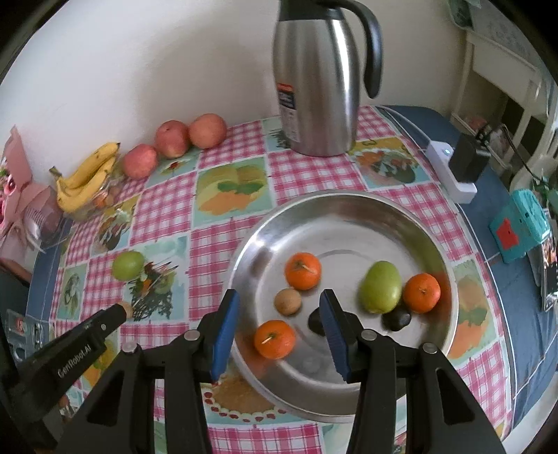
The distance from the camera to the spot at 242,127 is 39 centimetres.
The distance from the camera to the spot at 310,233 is 24 centimetres.
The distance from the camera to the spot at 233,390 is 17 centimetres.
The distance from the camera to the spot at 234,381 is 18 centimetres.
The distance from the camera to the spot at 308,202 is 23 centimetres.
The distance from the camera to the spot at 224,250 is 25 centimetres.
